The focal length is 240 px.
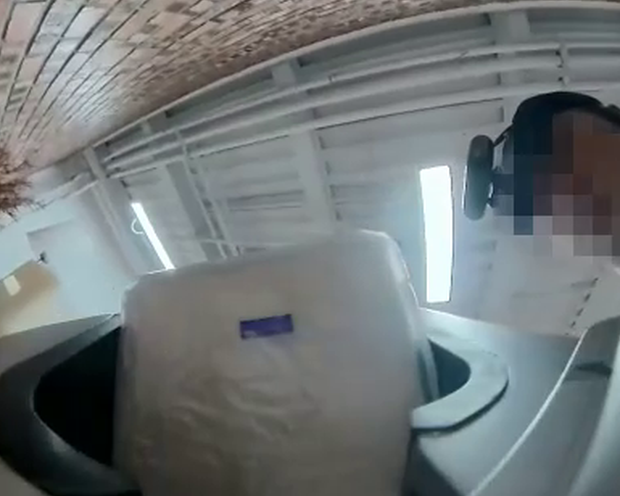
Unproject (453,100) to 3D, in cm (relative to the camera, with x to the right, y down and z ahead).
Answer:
(87.9, -78.6, 119.9)

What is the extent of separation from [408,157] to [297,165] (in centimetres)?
91.9

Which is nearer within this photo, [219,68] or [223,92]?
[219,68]

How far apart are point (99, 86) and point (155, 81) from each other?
12.38 inches

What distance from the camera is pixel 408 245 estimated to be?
2280 mm

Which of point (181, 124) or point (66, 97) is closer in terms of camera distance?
point (66, 97)

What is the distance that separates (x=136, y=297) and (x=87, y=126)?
1720mm

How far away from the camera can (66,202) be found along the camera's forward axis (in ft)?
7.482

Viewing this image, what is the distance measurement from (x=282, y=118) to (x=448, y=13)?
1.202 meters

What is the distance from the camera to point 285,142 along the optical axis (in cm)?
194.3

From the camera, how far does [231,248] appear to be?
2.855 m

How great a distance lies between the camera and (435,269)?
176.3 centimetres

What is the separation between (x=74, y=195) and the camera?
92.28 inches

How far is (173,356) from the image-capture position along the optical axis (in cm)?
7.6

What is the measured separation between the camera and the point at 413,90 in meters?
1.298

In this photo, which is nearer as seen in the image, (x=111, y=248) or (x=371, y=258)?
(x=371, y=258)

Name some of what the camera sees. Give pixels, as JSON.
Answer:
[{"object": "pack", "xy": [263, 467]}]

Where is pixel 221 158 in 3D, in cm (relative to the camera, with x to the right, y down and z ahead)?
(-87.2, -88.3, 219.2)
